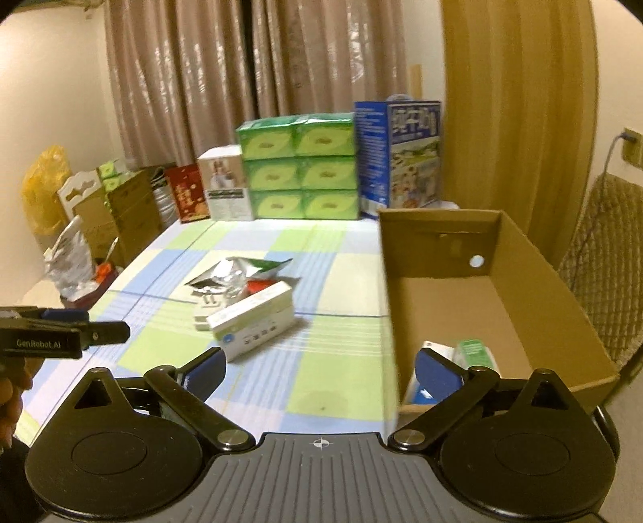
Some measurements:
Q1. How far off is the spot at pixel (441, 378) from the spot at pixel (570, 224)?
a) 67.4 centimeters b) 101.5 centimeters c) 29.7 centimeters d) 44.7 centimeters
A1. b

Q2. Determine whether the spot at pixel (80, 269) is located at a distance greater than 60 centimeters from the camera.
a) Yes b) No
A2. a

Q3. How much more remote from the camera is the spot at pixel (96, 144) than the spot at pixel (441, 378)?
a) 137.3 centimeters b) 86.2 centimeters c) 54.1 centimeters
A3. a

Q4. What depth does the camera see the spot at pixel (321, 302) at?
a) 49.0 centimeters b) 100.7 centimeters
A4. a

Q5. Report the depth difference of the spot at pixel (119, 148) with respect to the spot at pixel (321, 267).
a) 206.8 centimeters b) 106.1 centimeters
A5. b

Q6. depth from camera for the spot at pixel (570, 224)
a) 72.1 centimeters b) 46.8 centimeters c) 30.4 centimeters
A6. a

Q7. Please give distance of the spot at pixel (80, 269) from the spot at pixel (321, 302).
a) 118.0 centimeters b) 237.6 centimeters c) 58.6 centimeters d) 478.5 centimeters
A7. a

